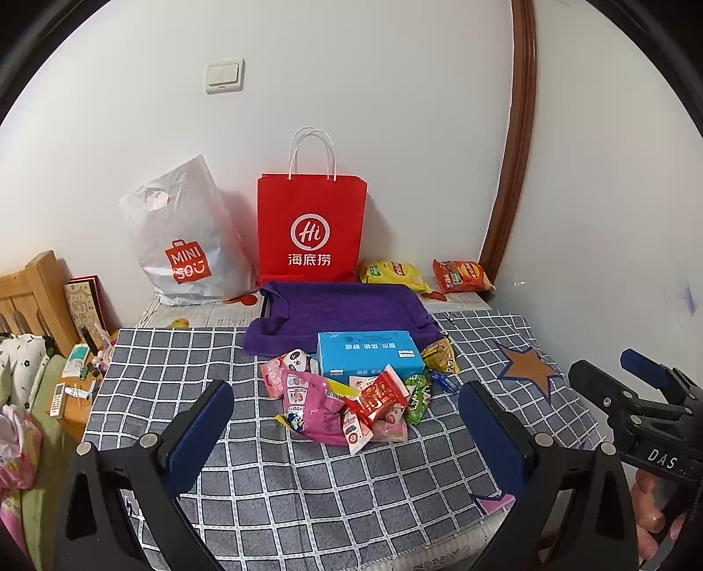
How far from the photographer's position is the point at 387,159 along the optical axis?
0.601 meters

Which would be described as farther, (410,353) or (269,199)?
(269,199)

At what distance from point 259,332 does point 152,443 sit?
0.396 m

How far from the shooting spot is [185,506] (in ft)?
0.671

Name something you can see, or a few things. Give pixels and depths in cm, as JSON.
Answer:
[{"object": "yellow chip bag", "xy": [393, 274], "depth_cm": 69.1}, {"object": "red paper bag", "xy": [312, 229], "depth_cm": 56.5}, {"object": "white plastic bag", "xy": [184, 237], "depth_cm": 46.1}, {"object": "orange chip bag", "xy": [462, 276], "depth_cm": 74.3}, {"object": "purple cloth-lined tray", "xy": [346, 307], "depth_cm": 60.0}, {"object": "blue box", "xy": [369, 356], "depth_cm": 39.2}]

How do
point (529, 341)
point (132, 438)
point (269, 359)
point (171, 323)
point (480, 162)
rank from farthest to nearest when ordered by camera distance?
1. point (480, 162)
2. point (529, 341)
3. point (171, 323)
4. point (269, 359)
5. point (132, 438)

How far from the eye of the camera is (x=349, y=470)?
28.3cm

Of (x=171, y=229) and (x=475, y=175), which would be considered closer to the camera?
(x=171, y=229)

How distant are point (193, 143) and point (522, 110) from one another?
89.2cm

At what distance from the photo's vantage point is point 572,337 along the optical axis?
0.503 metres

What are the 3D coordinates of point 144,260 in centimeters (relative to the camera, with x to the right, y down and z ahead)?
(-44.9, -9.9, 47.3)

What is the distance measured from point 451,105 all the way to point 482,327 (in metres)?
0.583

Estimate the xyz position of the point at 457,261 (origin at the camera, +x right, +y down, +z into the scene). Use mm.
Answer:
(347, -137, 787)

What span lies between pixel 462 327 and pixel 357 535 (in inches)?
19.04

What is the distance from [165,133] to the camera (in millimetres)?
432

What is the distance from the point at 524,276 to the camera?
676mm

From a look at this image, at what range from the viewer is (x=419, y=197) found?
26.61 inches

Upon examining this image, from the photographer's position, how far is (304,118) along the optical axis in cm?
50.4
